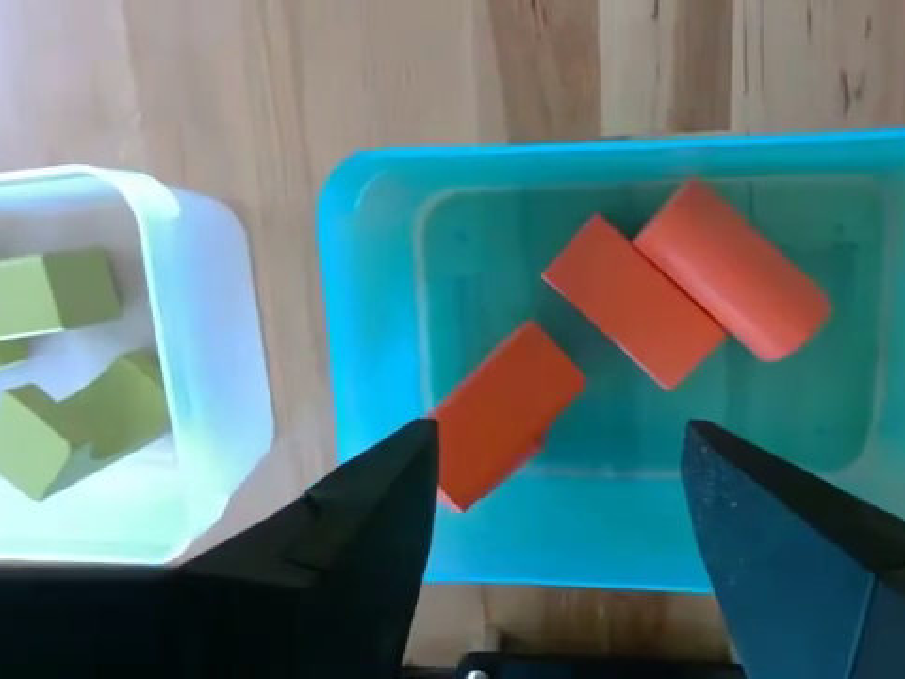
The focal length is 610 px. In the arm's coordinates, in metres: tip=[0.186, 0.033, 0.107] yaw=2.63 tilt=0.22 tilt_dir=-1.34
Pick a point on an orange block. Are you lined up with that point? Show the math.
Orange block: at (600, 274)
Where the gripper would land: (593, 335)
Error right in the image ≈ 0.002 m
Error up in the image ≈ 0.024 m
Image right, in the arm's axes = (cos(yaw), sin(yaw)) = (cos(2.63), sin(2.63)) = (-0.872, 0.490)
Image up, in the arm's axes = (-sin(yaw), cos(yaw)) = (-0.490, -0.872)
Move = error right · image right + error up · image up = 0.002 · (-0.872, 0.490) + 0.024 · (-0.490, -0.872) = (-0.014, -0.020) m
New position = tip + move = (0.186, 0.033) + (-0.014, -0.020) = (0.172, 0.013) m
Distance to move = √((-0.014)² + (-0.020)²) = 0.024 m
Lined up (within 0.02 m)? 0.024 ≥ 0.02, so no
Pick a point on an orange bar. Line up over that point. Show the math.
Orange bar: at (500, 408)
Where the gripper would land: (593, 335)
Error right in the image ≈ -0.029 m
Error up in the image ≈ -0.018 m
Image right, in the arm's axes = (cos(yaw), sin(yaw)) = (cos(2.63), sin(2.63)) = (-0.872, 0.490)
Image up, in the arm's axes = (-sin(yaw), cos(yaw)) = (-0.490, -0.872)
Move = error right · image right + error up · image up = -0.029 · (-0.872, 0.490) + (-0.018) · (-0.490, -0.872) = (0.034, 0.001) m
New position = tip + move = (0.186, 0.033) + (0.034, 0.001) = (0.220, 0.034) m
Distance to move = √(0.034² + 0.001²) = 0.034 m
Already lined up (within 0.02 m)? 0.034 ≥ 0.02, so no
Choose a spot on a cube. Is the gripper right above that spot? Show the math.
Cube: at (48, 291)
Where the gripper would land: (593, 335)
Error right in the image ≈ -0.199 m
Error up in the image ≈ 0.018 m
Image right, in the arm's axes = (cos(yaw), sin(yaw)) = (cos(2.63), sin(2.63)) = (-0.872, 0.490)
Image up, in the arm's axes = (-sin(yaw), cos(yaw)) = (-0.490, -0.872)
Move = error right · image right + error up · image up = -0.199 · (-0.872, 0.490) + 0.018 · (-0.490, -0.872) = (0.165, -0.113) m
New position = tip + move = (0.186, 0.033) + (0.165, -0.113) = (0.351, -0.080) m
Distance to move = √(0.165² + (-0.113)²) = 0.200 m
Lined up (within 0.02 m)? 0.200 ≥ 0.02, so no
